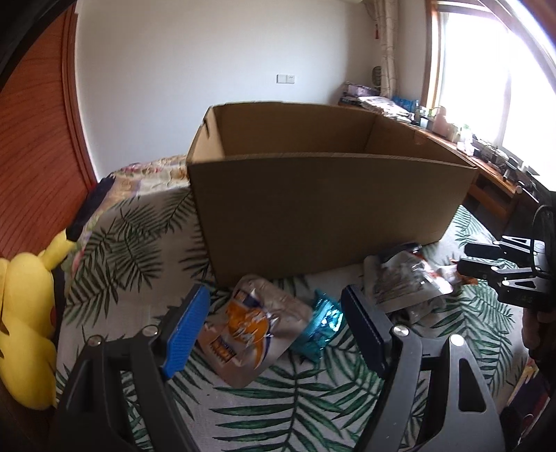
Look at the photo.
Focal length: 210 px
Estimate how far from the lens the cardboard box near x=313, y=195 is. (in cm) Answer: 13.3 cm
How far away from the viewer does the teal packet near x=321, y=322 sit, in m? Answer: 0.146 m
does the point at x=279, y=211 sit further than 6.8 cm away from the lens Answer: yes
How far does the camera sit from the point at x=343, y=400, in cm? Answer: 11.1 cm
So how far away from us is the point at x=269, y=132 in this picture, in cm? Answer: 31.5 cm
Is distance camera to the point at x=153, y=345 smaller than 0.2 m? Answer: yes
